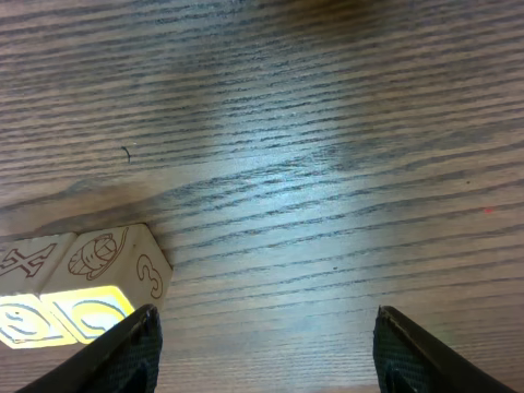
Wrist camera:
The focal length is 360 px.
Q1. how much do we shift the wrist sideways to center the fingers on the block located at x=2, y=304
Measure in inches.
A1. 3.5 left

